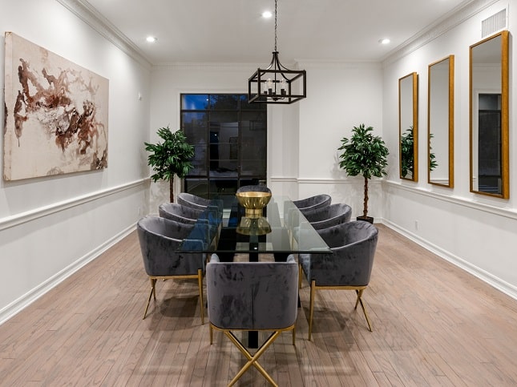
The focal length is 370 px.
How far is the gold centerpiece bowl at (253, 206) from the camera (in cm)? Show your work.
Edges: (236, 196), (271, 196)
True span: about 34.2 cm
Span in pixels = 271 - 236 = 35 px
Distance = focal length * true span / span in pixels = 370 * 34.2 / 35 = 361.5 cm
